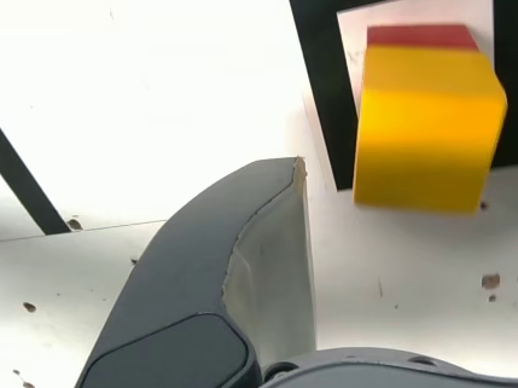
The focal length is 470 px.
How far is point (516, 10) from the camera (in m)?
0.186
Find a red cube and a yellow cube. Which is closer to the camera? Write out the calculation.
Red cube: at (422, 36), depth ≈ 18.1 cm
Yellow cube: at (429, 127), depth ≈ 13.2 cm
Comparison: 13.2 < 18.1
Answer: yellow cube
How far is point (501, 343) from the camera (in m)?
0.303
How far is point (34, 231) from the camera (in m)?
0.297
